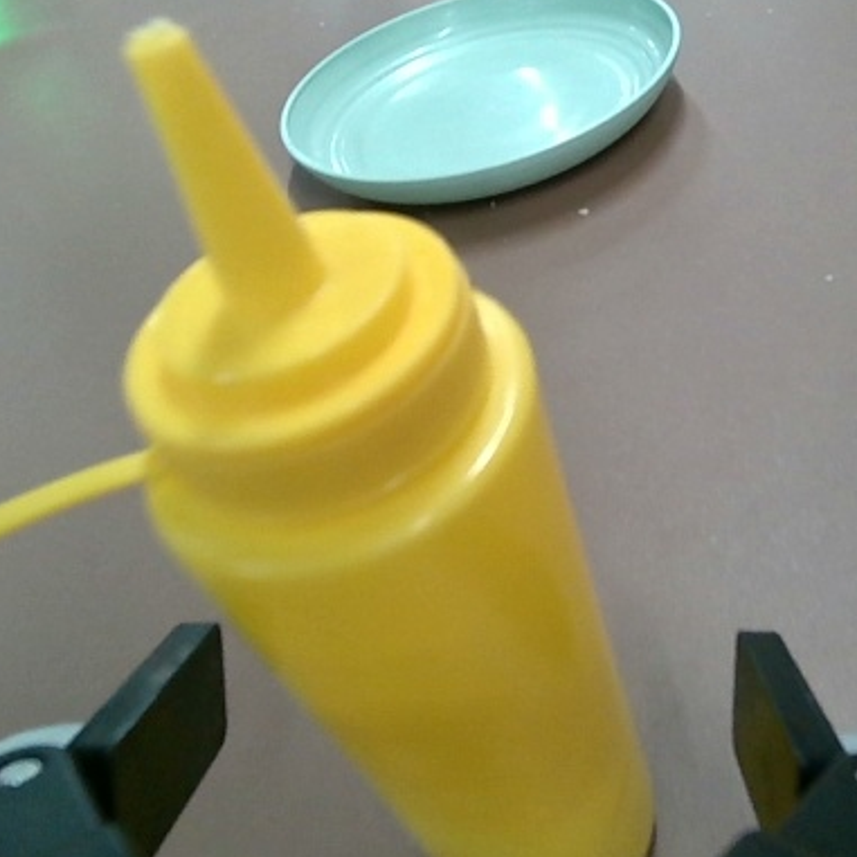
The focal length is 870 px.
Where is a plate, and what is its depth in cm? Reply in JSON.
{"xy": [486, 91], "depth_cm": 44.8}
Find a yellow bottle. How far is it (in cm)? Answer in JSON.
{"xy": [356, 484], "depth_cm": 8.4}
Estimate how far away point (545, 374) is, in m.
0.29
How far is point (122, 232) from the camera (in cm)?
43.3
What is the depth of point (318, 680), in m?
0.10
